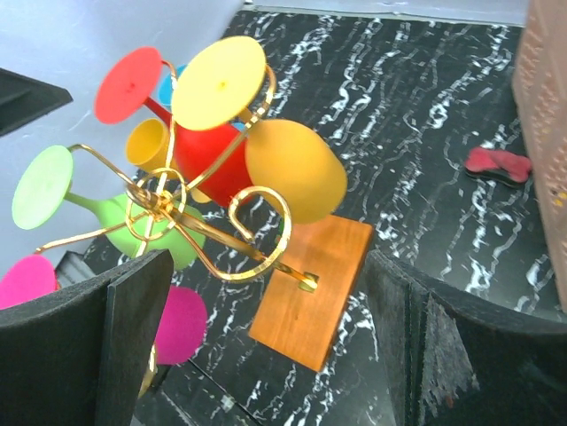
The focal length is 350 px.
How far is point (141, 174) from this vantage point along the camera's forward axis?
0.78 metres

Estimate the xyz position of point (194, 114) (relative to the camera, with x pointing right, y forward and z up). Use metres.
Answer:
(-0.060, 0.231, 0.067)

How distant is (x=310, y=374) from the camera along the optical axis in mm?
474

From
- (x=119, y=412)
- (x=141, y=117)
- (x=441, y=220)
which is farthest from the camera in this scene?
(x=141, y=117)

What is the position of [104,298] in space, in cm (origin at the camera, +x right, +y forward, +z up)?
(-4.8, 9.2, -2.2)

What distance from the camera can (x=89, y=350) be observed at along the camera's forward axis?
8.3cm

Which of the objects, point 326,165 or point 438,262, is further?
point 438,262

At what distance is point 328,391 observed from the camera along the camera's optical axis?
0.46m

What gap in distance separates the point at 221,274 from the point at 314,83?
558 mm

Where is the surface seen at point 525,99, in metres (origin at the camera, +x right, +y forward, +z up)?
(0.309, 0.441, 0.149)

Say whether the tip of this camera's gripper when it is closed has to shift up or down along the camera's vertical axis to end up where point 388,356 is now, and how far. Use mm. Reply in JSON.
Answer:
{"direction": "down", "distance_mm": 30}

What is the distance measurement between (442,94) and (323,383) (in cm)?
46.4

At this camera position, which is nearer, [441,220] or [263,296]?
[441,220]

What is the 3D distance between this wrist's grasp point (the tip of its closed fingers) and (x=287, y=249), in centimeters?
38.6

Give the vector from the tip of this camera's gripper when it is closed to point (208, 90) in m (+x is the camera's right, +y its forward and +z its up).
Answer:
(-0.044, 0.090, 0.103)

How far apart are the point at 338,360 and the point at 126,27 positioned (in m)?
0.73

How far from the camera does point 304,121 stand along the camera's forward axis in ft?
2.09

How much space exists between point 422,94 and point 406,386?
21.62 inches

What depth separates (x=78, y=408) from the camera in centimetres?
7.9

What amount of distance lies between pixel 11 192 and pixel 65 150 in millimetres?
494

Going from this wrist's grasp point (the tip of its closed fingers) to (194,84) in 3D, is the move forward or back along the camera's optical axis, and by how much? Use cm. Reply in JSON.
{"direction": "forward", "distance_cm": 9.7}

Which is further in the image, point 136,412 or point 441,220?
point 136,412

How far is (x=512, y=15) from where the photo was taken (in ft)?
1.75

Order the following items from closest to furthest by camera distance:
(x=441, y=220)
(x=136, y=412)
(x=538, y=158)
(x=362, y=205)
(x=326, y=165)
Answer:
(x=326, y=165), (x=538, y=158), (x=441, y=220), (x=362, y=205), (x=136, y=412)

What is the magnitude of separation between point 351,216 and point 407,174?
0.337ft

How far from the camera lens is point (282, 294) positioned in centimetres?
51.2

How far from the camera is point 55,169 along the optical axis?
0.950 ft
